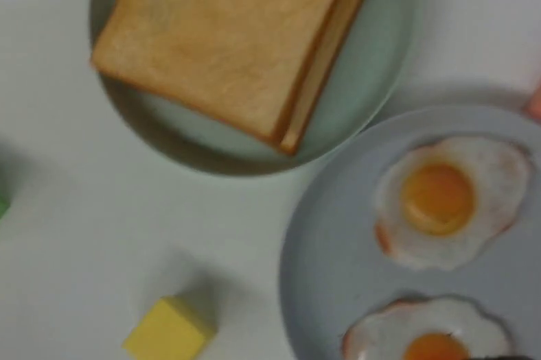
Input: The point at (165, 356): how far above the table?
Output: 3.6 cm.
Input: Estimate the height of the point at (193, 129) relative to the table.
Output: 0.0 cm.
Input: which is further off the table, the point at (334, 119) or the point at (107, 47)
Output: The point at (107, 47).
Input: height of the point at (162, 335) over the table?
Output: 3.6 cm.
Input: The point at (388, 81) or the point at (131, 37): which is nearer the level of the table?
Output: The point at (388, 81).
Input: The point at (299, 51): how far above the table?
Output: 5.3 cm.
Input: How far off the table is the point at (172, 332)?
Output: 3.6 cm.
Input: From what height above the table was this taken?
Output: 36.6 cm.
